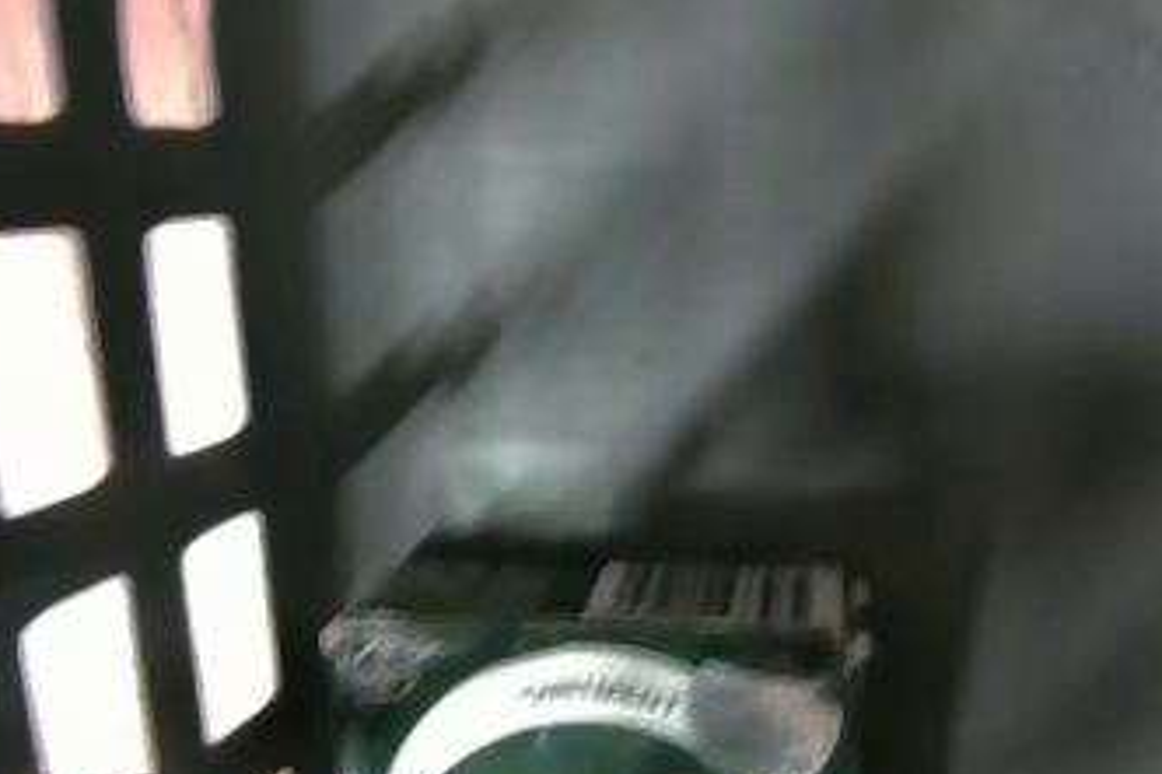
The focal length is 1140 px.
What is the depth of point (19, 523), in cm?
10.5
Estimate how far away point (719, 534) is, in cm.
15.4
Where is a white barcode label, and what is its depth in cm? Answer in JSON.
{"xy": [642, 590], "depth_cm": 14.2}
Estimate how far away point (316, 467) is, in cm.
15.2
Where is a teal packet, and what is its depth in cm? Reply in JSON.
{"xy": [596, 705], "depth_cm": 13.0}
